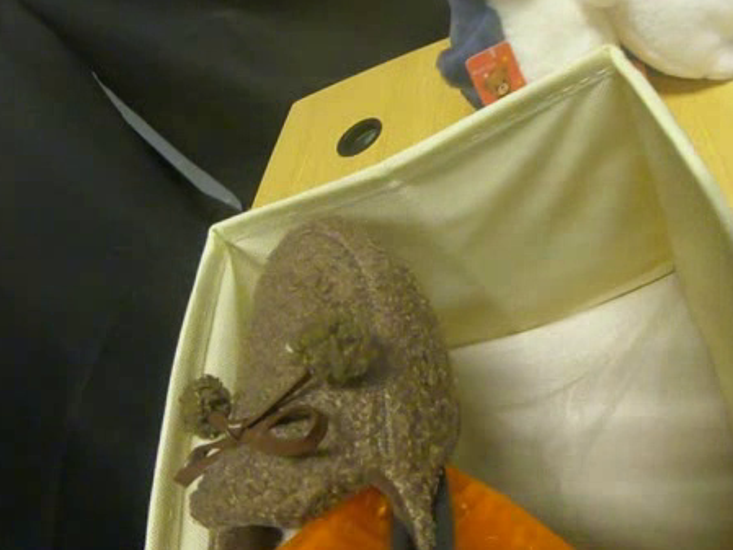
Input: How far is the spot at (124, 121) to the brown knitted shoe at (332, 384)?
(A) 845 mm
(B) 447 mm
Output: (A) 845 mm
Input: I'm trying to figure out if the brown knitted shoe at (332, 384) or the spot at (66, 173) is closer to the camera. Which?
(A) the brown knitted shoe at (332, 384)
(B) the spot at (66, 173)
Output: (A) the brown knitted shoe at (332, 384)
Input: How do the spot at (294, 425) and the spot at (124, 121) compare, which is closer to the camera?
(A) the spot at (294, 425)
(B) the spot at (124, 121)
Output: (A) the spot at (294, 425)
